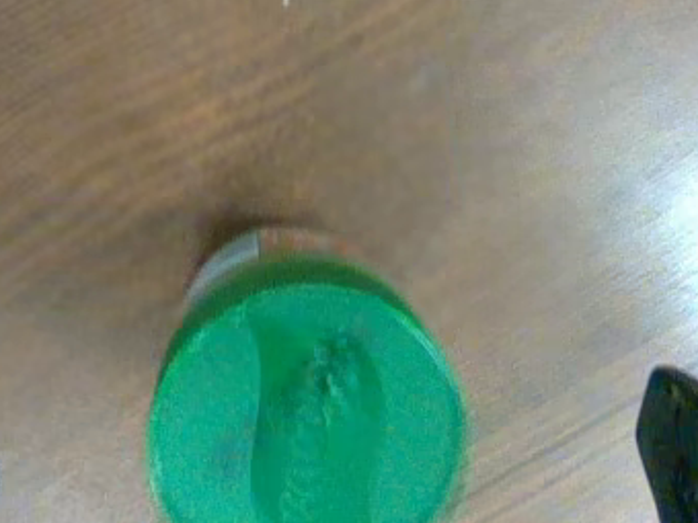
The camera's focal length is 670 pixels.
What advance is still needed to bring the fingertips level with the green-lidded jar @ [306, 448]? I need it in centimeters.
About 2.4 cm.

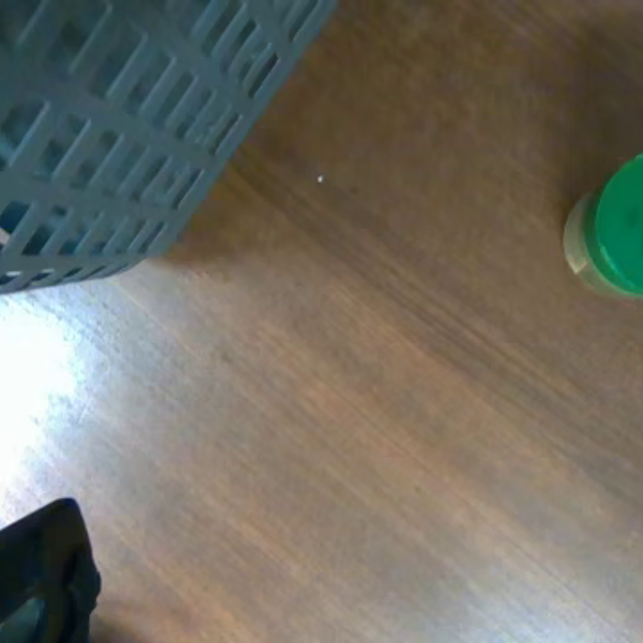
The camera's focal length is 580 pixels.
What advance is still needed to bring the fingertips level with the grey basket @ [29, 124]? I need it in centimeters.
About 11.9 cm.

